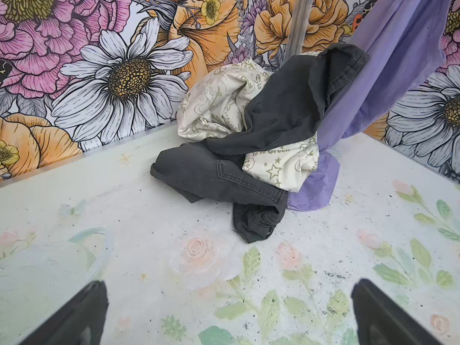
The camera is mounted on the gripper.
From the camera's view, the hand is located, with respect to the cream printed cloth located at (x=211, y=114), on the right.
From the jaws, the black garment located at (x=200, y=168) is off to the left as seen in the photo.
